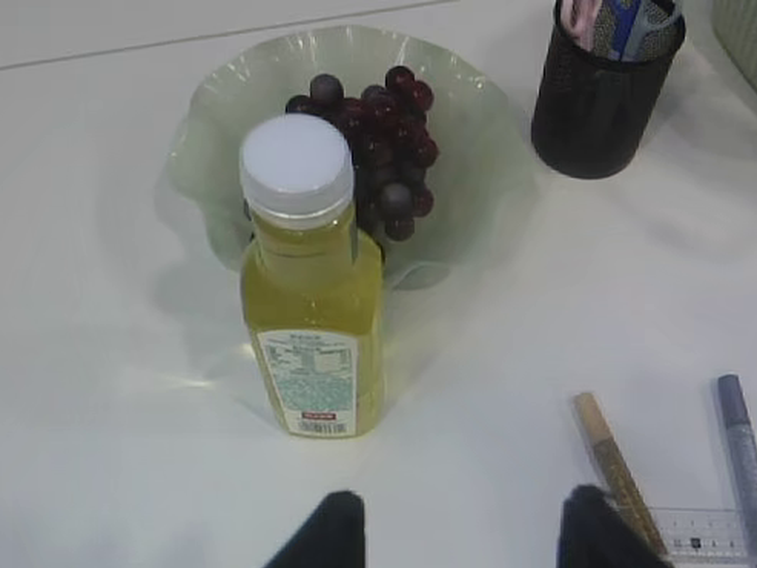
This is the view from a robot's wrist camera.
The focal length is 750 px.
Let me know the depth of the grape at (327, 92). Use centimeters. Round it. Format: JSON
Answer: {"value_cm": 43}
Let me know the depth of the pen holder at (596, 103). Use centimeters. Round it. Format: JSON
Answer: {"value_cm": 49}
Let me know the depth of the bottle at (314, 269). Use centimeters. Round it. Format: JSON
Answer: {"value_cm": 30}
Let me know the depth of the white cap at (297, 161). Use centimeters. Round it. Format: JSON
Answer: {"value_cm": 27}
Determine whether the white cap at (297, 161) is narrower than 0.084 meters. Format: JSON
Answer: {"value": true}
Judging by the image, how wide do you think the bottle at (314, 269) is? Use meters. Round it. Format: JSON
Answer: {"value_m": 0.06}
